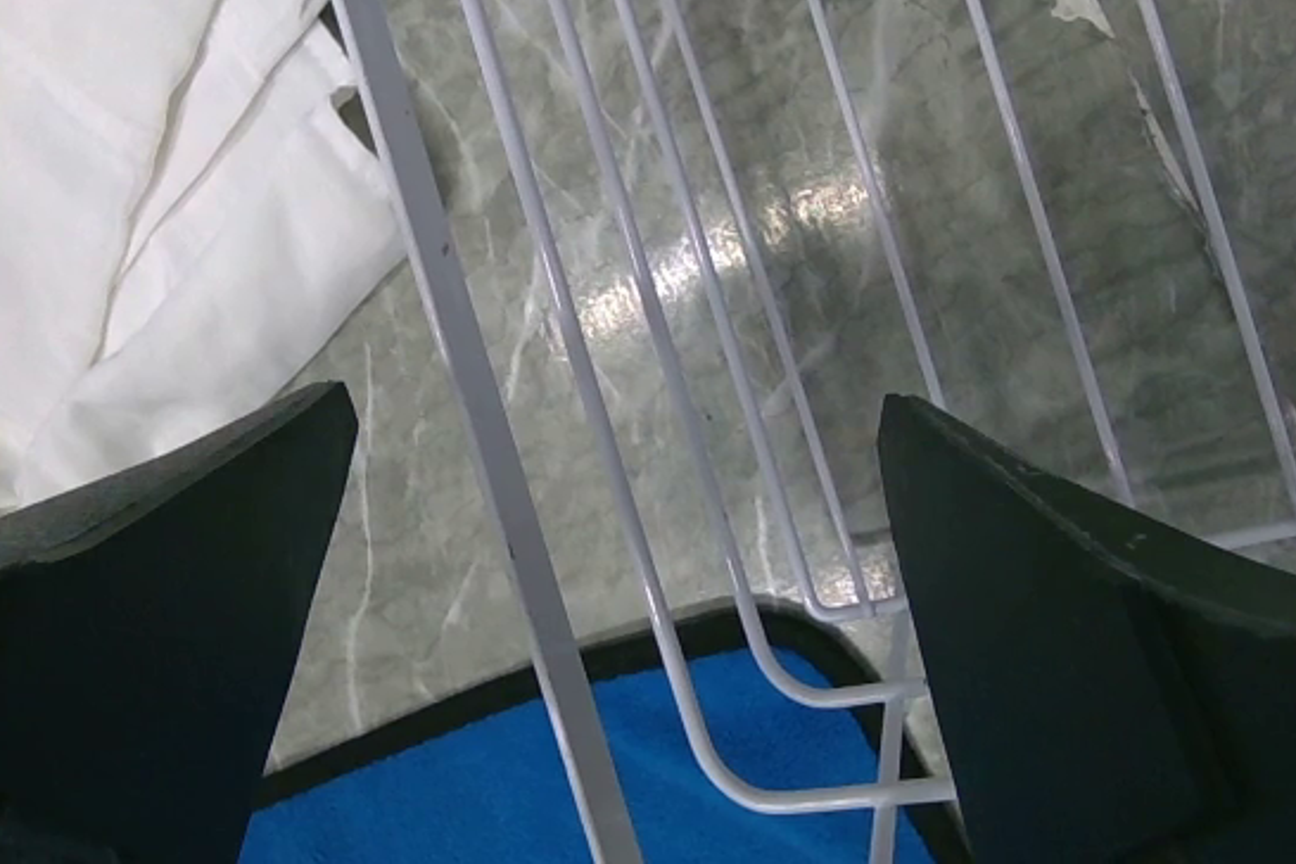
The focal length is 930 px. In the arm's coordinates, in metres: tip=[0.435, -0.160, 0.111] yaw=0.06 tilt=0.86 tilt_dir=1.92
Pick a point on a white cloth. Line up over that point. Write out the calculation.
White cloth: at (143, 217)
Where the gripper would land: (744, 347)
Offset right in the picture ≈ -0.182 m
Offset up in the picture ≈ 0.032 m
Picture right, in the arm's axes = (cos(yaw), sin(yaw)) = (cos(0.06), sin(0.06)) = (0.998, 0.060)
Picture up, in the arm's axes = (-sin(yaw), cos(yaw)) = (-0.060, 0.998)
Move = offset right × picture right + offset up × picture up = -0.182 × (0.998, 0.060) + 0.032 × (-0.060, 0.998) = (-0.184, 0.021) m
New position = tip + move = (0.435, -0.160) + (-0.184, 0.021) = (0.251, -0.139) m
Distance to move = √((-0.184)² + 0.021²) = 0.185 m
Lined up already (within 0.02 m)? 0.185 ≥ 0.02, so no
